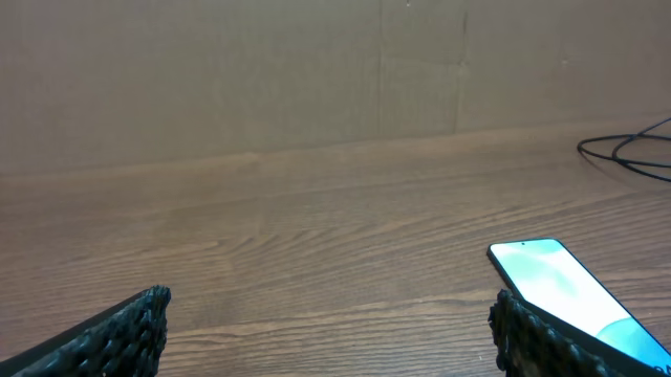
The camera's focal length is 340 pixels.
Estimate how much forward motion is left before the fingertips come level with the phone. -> 173 mm
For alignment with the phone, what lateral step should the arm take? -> 193 mm right
